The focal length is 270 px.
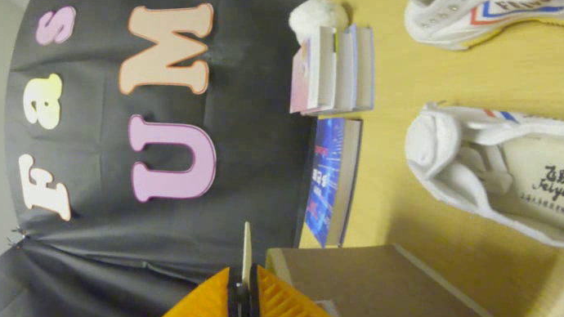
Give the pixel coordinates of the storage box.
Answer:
(394, 309)

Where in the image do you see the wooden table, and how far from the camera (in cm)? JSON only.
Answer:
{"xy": [427, 68], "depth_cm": 27.1}

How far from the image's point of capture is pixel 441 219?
0.234 metres

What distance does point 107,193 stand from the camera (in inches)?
32.62

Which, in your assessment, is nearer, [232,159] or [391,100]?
[391,100]

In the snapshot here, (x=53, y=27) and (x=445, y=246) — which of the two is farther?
(x=53, y=27)

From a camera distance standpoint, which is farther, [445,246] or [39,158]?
[39,158]

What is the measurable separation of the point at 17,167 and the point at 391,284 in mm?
1416

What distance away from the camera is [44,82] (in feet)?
2.389

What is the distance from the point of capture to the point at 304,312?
0.092 metres

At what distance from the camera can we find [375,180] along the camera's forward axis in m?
0.392

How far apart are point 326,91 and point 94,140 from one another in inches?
32.68

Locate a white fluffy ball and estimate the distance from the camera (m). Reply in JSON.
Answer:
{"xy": [316, 17], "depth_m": 0.463}

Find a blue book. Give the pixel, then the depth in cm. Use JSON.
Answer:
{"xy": [333, 182], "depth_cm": 47.2}

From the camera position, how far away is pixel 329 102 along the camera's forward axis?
0.424 metres

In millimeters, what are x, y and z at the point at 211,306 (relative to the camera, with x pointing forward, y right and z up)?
(92, -27, -71)

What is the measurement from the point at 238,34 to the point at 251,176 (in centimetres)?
53.1

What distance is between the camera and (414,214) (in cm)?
28.2

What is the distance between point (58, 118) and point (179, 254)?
0.781 metres

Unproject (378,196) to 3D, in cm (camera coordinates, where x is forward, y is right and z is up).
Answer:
(37.6, 14.5, -6.2)

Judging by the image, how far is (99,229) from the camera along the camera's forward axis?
84.9 centimetres
